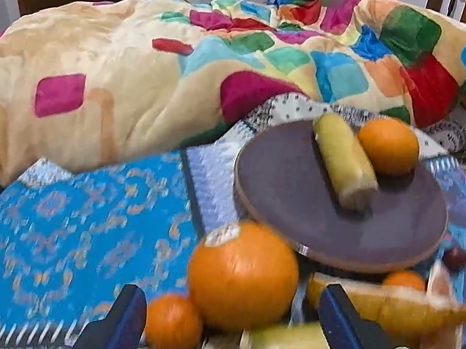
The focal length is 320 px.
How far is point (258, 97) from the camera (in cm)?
45.1
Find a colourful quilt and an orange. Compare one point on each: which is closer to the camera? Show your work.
Colourful quilt: at (85, 87), depth ≈ 45.9 cm
Orange: at (243, 275), depth ≈ 17.1 cm
Comparison: 17.1 < 45.9
Closer to the camera: orange
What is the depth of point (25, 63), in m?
0.476
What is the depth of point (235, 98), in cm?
45.2
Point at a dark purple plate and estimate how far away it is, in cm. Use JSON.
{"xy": [284, 187], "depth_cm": 27.7}
